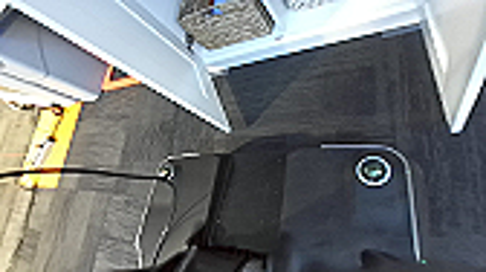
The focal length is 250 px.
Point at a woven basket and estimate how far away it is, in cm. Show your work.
Location: (224, 21)
Edge pixels: (180, 24), (273, 24)
Size in the image = 273 − 180 = 93 px
Physical size ≈ 35.8 cm
Distance = focal length × physical size / size in the image = 250 × 35.8 / 93 = 96.2 cm
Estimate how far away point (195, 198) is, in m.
0.673
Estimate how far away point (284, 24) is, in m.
0.952
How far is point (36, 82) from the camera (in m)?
1.506
